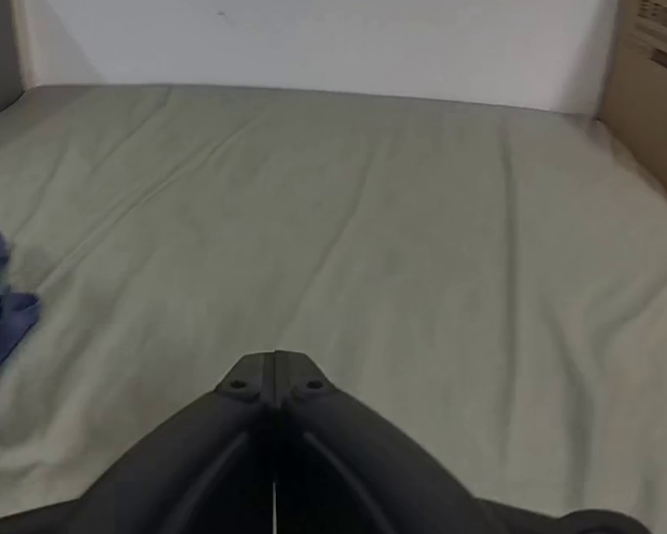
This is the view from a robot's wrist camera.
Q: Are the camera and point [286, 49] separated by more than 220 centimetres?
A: No.
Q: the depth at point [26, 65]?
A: 98.5 centimetres.
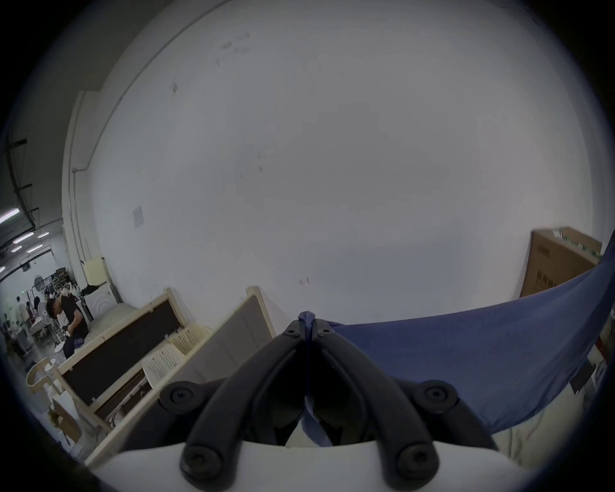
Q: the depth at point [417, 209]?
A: 61.3 centimetres.
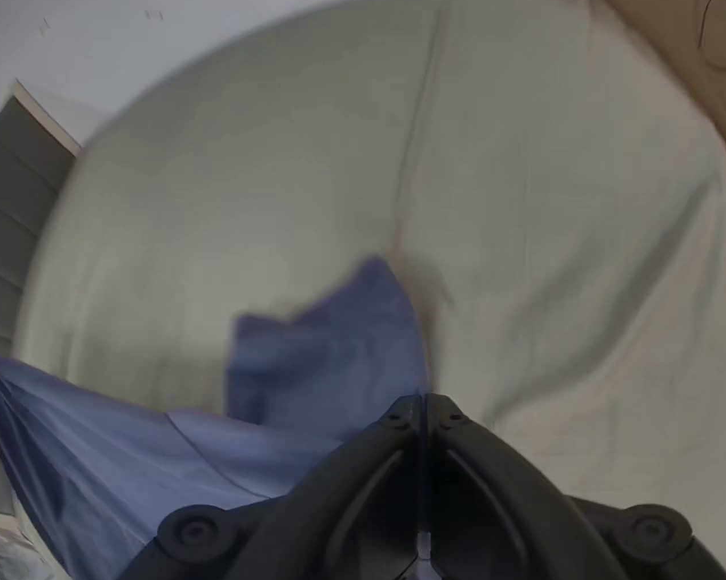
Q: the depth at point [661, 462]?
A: 13.1 centimetres.
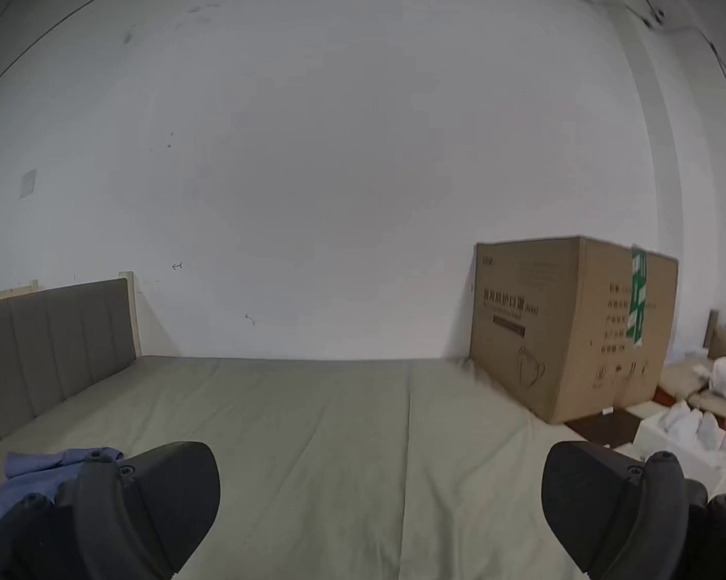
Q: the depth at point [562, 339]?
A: 60.1 centimetres.
